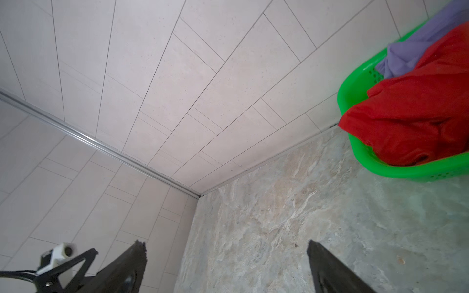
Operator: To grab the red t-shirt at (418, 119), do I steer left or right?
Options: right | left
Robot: right
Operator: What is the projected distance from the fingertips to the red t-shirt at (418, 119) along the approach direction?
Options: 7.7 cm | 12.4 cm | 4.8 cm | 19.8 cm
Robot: 19.8 cm
